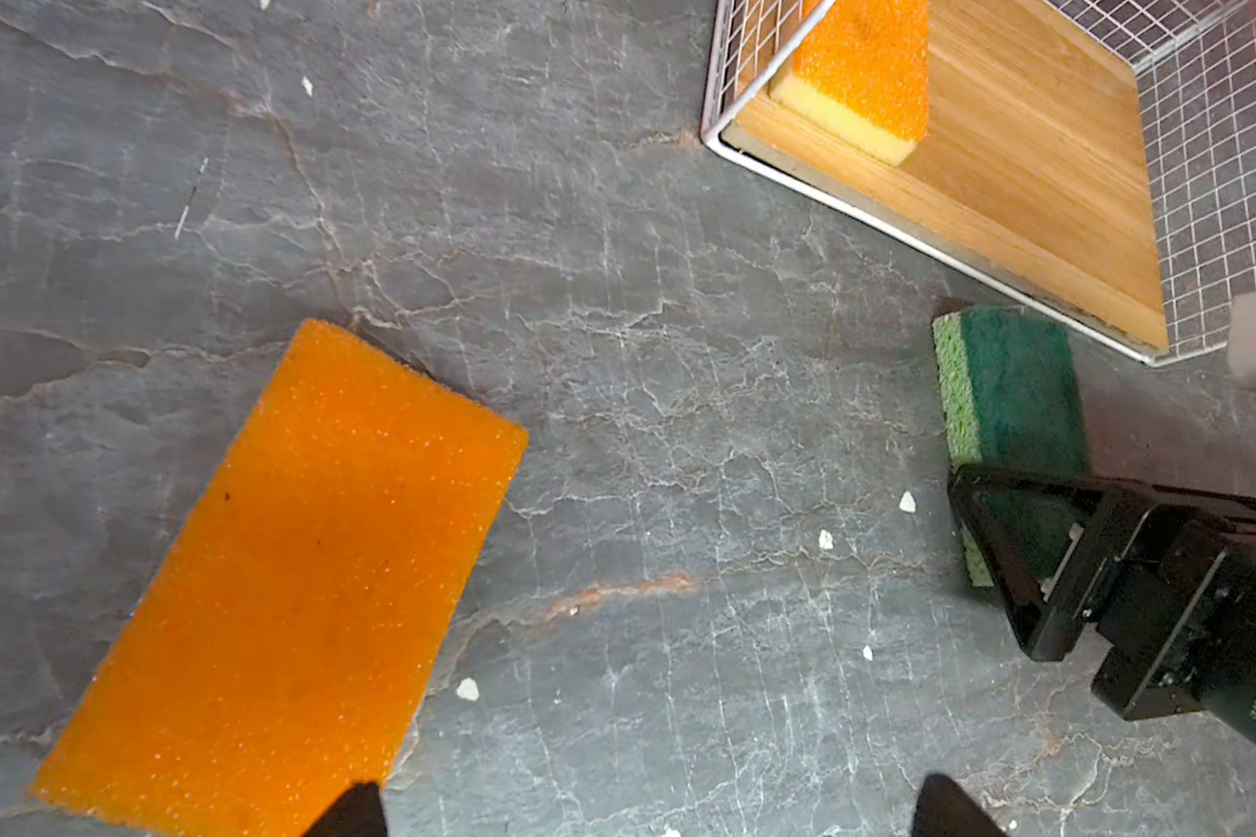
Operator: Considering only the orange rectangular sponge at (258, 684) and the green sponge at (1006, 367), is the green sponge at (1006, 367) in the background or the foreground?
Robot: the background
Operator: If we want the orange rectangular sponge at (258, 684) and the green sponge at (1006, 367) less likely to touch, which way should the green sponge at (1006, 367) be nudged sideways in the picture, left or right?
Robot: right
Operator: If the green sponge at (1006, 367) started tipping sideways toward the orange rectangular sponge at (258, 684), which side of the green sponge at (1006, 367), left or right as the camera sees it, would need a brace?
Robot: left
